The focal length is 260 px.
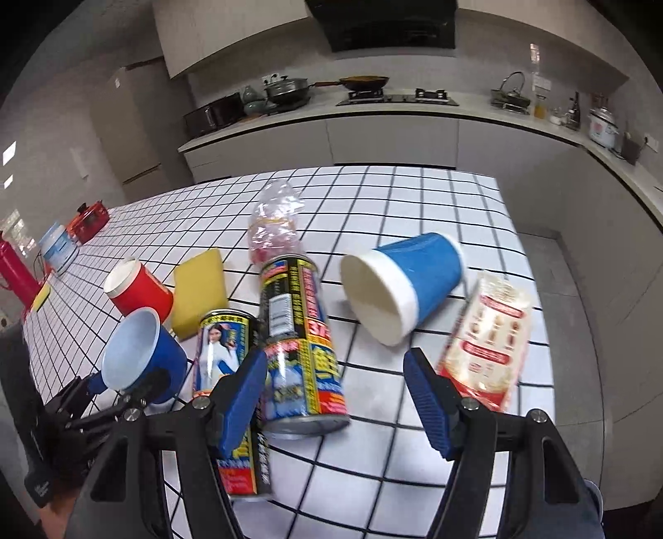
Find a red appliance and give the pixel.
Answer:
(89, 215)

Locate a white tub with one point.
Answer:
[58,244]

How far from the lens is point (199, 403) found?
0.07 m

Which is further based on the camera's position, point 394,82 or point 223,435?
point 394,82

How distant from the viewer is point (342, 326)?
0.666 feet

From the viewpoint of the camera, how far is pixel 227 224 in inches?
13.86

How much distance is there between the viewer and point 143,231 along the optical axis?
0.43 m

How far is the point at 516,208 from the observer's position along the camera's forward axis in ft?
4.19

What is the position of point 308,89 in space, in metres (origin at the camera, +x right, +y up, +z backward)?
(-0.184, 1.408, -1.409)

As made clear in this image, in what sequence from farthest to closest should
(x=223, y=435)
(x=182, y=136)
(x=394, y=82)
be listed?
(x=182, y=136), (x=394, y=82), (x=223, y=435)

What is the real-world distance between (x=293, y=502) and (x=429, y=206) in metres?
0.33

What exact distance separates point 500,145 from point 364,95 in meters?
0.88

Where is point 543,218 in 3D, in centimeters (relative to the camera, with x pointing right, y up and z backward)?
(140.7, 45.9, -123.1)

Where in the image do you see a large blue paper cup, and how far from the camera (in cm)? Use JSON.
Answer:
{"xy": [402, 290], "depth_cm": 14.6}

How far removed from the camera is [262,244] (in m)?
0.21

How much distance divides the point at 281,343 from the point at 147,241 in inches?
17.01

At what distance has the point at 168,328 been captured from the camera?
225 millimetres

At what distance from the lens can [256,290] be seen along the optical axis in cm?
24.7

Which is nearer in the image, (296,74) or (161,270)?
(161,270)

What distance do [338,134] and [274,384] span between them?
1.52 metres
